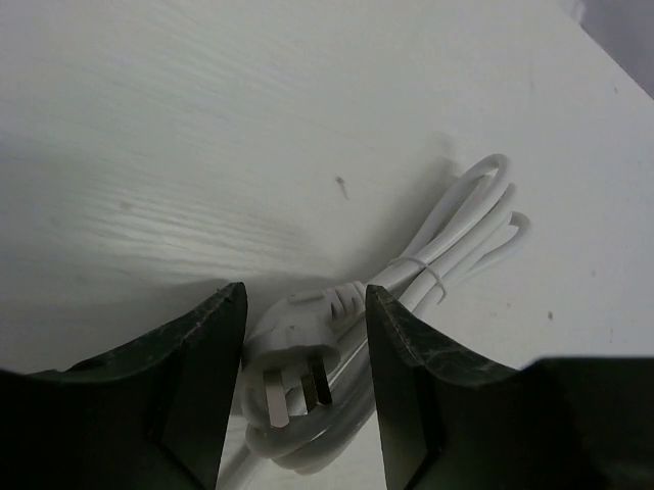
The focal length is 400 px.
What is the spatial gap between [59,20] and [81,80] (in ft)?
0.056

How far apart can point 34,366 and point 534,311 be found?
28.2cm

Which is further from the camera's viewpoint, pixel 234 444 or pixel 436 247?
pixel 436 247

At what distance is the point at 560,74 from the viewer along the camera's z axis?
0.283 meters

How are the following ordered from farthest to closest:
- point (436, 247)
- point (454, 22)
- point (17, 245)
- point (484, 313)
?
point (484, 313)
point (454, 22)
point (436, 247)
point (17, 245)

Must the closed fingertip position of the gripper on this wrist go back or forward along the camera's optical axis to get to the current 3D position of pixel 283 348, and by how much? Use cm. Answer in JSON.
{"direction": "back", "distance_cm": 1.8}

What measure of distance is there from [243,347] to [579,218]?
0.288 metres

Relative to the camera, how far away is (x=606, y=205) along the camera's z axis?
33.3cm

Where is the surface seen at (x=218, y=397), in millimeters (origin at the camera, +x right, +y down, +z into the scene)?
(-28, 41, 109)

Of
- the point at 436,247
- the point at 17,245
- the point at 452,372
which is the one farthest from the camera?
the point at 436,247

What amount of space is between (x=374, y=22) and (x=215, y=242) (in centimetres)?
12.7

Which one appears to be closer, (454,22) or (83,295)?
(83,295)

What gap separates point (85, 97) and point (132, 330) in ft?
0.248

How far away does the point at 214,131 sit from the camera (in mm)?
146

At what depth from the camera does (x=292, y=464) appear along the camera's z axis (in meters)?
0.137

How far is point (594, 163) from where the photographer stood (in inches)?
12.49

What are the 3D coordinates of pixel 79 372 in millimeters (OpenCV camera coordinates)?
(-41, 21, 68)

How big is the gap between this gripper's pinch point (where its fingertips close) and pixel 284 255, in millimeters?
22

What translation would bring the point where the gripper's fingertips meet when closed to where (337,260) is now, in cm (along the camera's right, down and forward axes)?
(1.4, -1.1, 3.0)

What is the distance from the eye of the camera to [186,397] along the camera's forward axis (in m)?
0.085

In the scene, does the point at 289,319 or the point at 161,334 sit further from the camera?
the point at 289,319

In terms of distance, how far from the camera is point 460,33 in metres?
0.220

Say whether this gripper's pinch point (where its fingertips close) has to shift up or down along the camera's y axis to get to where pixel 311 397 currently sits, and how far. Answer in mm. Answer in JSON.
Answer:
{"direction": "down", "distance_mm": 35}

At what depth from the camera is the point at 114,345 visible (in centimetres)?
13.0

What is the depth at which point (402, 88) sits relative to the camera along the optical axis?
19.7cm

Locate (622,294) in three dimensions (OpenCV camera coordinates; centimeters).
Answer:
(27.6, 4.1, 36.0)

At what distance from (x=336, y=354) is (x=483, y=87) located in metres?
0.185
